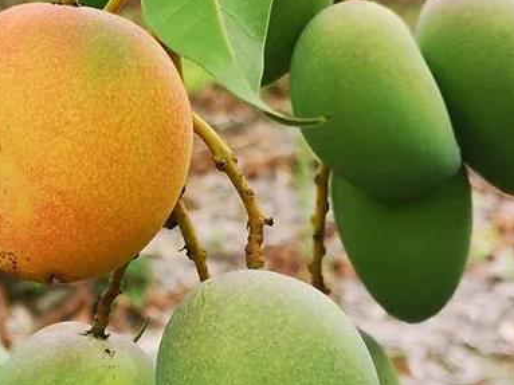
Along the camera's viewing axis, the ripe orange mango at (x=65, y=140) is 0.546 m out.
